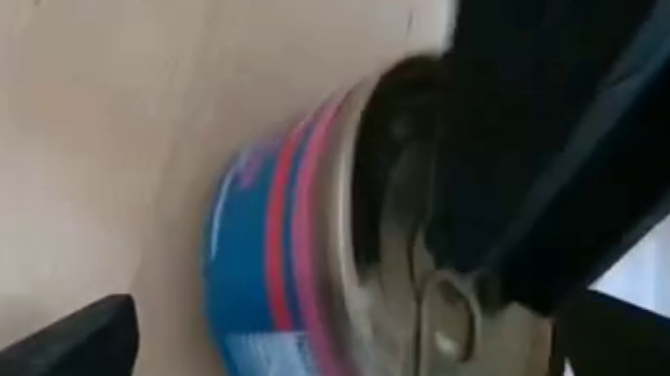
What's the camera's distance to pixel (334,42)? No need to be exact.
around 7 inches

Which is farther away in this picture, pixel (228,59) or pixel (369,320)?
pixel (228,59)

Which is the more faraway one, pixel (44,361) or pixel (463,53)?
pixel (463,53)

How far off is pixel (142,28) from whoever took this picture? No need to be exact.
around 6 inches

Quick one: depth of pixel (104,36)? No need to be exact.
around 5 inches

